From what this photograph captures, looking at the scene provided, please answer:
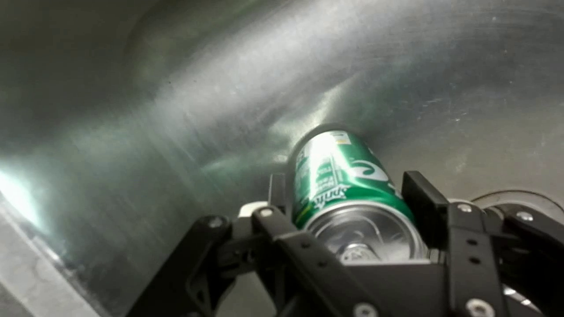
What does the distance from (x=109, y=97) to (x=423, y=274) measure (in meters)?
0.162

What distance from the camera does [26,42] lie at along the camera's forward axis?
4.35 inches

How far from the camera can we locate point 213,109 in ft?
0.706

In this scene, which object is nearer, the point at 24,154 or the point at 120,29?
the point at 24,154

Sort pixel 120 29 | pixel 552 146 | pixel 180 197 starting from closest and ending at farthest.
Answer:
pixel 120 29
pixel 180 197
pixel 552 146

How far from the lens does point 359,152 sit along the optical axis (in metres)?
0.178

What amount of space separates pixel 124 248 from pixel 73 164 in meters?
0.041

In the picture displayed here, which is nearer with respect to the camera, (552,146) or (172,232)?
(172,232)

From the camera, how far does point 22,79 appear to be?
0.113 meters

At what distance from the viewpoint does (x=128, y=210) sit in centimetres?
15.0

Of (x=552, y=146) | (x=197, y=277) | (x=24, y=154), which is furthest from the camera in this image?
(x=552, y=146)

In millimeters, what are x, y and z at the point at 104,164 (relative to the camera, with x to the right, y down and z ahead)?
(-83, 5, 147)

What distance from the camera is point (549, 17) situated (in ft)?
0.654

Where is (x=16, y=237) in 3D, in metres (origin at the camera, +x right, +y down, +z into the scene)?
(-0.090, 0.028, 0.108)

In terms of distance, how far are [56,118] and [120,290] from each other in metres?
0.073

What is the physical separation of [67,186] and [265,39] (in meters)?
0.136

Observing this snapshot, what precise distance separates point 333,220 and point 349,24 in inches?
5.07

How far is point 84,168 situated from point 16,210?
0.103 ft

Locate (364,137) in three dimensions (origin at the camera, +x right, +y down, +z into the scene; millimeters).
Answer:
(56, -12, 226)

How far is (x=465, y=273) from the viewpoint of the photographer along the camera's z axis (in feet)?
0.262

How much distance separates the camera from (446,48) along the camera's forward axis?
20.6 cm

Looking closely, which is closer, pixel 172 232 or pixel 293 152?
pixel 172 232

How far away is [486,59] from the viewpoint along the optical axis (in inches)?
8.20
